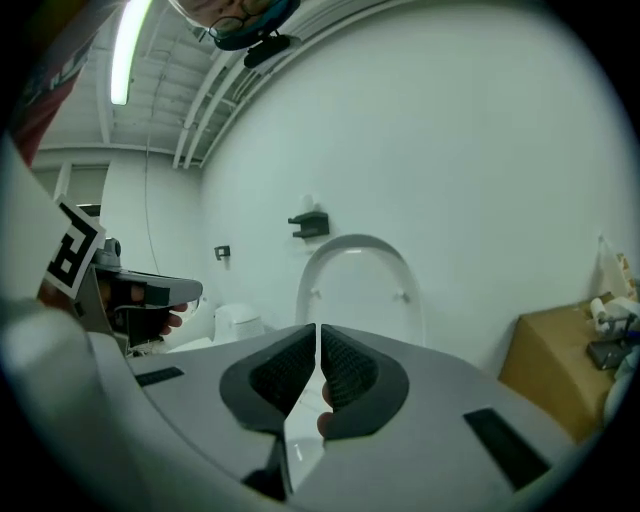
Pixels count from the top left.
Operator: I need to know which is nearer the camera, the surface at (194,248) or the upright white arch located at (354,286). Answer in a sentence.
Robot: That's the upright white arch located at (354,286).
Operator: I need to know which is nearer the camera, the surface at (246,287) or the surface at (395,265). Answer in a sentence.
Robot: That's the surface at (395,265).
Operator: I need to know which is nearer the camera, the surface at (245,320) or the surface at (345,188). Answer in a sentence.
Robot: That's the surface at (345,188).
